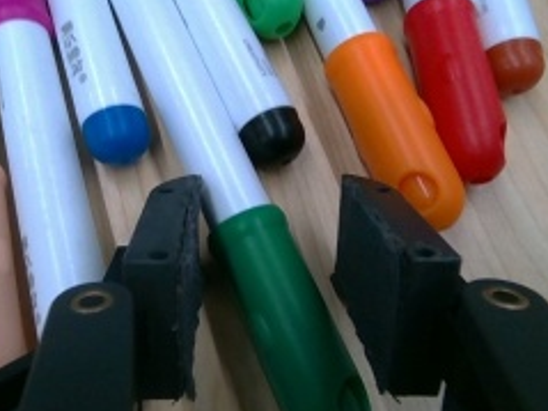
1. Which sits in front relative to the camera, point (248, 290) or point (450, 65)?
point (248, 290)
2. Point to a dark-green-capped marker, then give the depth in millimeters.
(283, 308), 94 millimeters
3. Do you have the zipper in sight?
no
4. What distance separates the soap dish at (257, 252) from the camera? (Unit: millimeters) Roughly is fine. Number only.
not in the image
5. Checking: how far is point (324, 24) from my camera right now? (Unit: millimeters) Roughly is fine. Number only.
123
